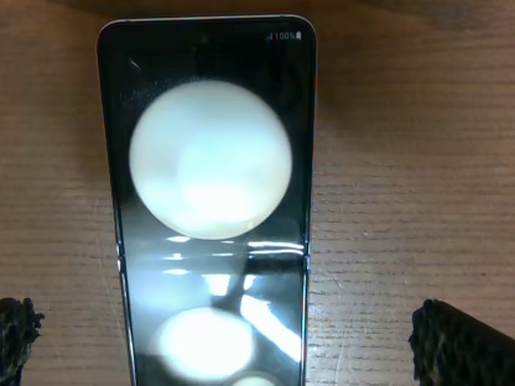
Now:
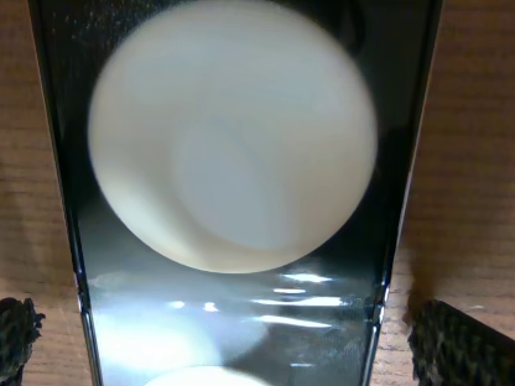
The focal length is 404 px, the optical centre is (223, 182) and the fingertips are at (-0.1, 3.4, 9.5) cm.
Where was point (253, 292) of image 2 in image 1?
[228, 251]
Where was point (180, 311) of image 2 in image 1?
[183, 266]
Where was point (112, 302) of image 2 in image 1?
[140, 261]
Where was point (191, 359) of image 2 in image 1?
[191, 302]
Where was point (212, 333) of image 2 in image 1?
[203, 282]
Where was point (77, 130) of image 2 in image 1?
[123, 153]
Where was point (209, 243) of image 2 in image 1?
[200, 220]
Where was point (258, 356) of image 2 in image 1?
[234, 297]
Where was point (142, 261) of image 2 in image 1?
[160, 234]
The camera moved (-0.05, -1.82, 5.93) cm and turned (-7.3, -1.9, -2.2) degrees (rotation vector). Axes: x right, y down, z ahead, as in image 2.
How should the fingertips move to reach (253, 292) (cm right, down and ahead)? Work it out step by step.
In image 1: (228, 251)
Lens distortion: small
With the camera's turn undone = (228, 251) rotated by (7.3, 1.9, 2.2) degrees = (240, 199)
Shift in y = 199 − 292 = -93 px
Pixels from centre = 199 − 182 = 17 px
Depth = (focal length × move down − pixels from centre × move ahead) / shift = (404 × (-1.82) − 17 × 5.93) / (-93) = (-735.28 − 100.81) / (-93) = -836.09 / (-93) = 9.0 cm
Right of the camera = (x − centre x) × depth / focal length = (253 − 223) × 9.0 / 404 = 0.7 cm
Down from the camera = (y − centre y) × depth / focal length = (292 − 182) × 9.0 / 404 = 2.5 cm
From the fingertips = (right, down, depth) − fingertips = (0.7, 2.5, 9.0) − (-0.1, 3.4, 9.5) = (0.8, -0.9, -0.5) cm
Between the fingers? maybe
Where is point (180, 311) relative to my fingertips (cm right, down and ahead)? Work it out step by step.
In image 1: (183, 266)
Lens distortion: small
With the camera's turn undone = (183, 266) rotated by (7.3, 1.9, 2.2) degrees = (195, 212)
Shift in y = 212 − 311 = -99 px
Pixels from centre = 212 − 182 = 30 px
Depth = (focal length × move down − pixels from centre × move ahead) / shift = (404 × (-1.82) − 30 × 5.93) / (-99) = (-735.28 − 177.9) / (-99) = -913.18 / (-99) = 9.2 cm
Right of the camera = (x − centre x) × depth / focal length = (180 − 223) × 9.2 / 404 = -1.0 cm
Down from the camera = (y − centre y) × depth / focal length = (311 − 182) × 9.2 / 404 = 2.9 cm
From the fingertips = (right, down, depth) − fingertips = (-1.0, 2.9, 9.2) − (-0.1, 3.4, 9.5) = (-0.9, -0.5, -0.3) cm
Between the fingers? yes
